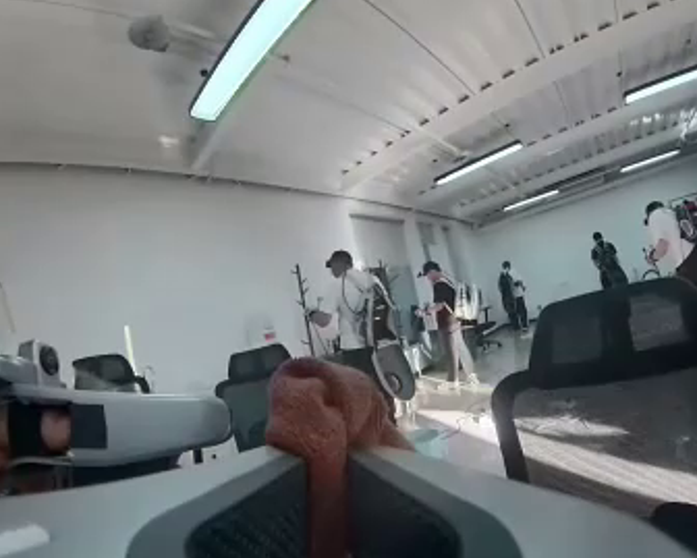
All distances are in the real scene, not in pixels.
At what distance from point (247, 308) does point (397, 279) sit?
2.549 metres

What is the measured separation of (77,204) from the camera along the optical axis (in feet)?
6.889

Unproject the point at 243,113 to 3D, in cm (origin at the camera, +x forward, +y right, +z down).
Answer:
(241.0, -87.7, -140.8)

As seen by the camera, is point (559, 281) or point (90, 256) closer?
point (90, 256)

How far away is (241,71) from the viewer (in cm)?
155.7

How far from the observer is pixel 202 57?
68.09 inches

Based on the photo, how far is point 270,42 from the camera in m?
1.405

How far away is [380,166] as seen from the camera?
12.136 feet

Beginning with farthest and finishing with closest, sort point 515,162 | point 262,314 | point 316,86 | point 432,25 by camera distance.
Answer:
1. point 515,162
2. point 262,314
3. point 316,86
4. point 432,25

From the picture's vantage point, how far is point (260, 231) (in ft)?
10.804

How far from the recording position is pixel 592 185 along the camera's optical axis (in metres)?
4.320

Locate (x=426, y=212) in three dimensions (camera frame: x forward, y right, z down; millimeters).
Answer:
(5425, 1377, -1181)

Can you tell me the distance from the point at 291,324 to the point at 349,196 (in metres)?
2.129

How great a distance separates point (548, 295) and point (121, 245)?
577.0 centimetres

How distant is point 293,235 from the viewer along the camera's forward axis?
11.774 feet

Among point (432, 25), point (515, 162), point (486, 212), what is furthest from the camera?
point (486, 212)

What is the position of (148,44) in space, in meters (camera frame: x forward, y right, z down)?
(1.181, -0.978, -1.168)

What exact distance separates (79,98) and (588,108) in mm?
5241

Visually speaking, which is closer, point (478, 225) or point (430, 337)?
point (430, 337)

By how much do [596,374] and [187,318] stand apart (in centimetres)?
279.3

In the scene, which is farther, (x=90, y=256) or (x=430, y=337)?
(x=430, y=337)

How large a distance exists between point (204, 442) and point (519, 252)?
5770 millimetres

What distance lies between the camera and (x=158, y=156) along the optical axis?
8.319ft
